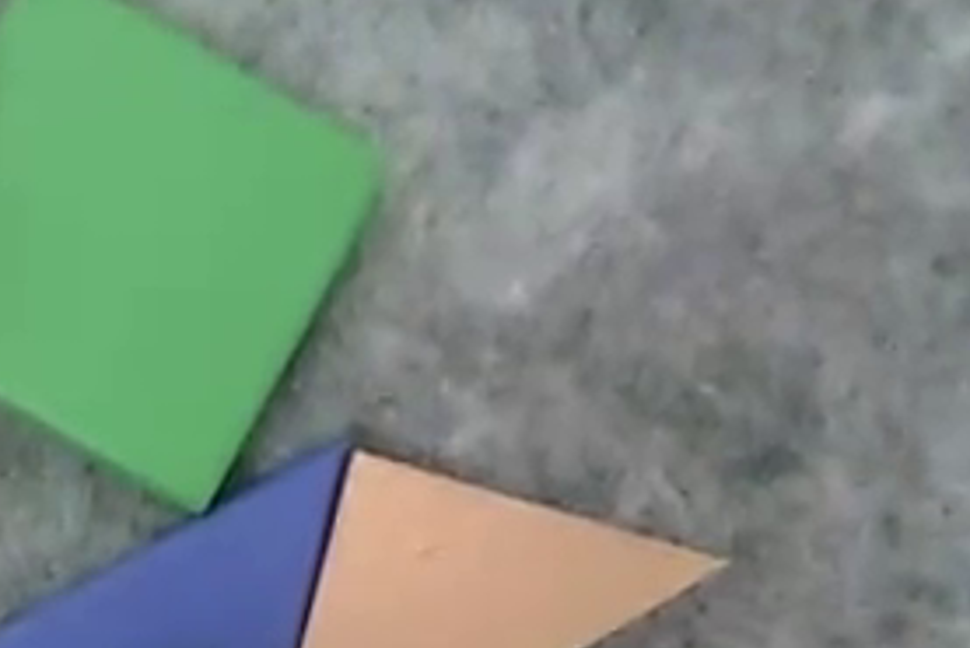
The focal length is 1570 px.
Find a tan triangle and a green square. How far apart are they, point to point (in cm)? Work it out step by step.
Tan triangle: pixel (460, 590), depth ≈ 13.9 cm
Green square: pixel (127, 218), depth ≈ 13.7 cm
Offset in the image plane ≈ 4.3 cm
Depth offset = 13.9 − 13.7 = 0.2 cm
Total distance = √(offset in the image plane² + depth offset²) = √(4.3² + 0.2²) = 4.3 cm
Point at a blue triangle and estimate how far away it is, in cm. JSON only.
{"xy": [180, 639], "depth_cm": 13.5}
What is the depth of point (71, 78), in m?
0.136
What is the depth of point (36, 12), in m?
0.135
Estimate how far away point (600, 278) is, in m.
0.148
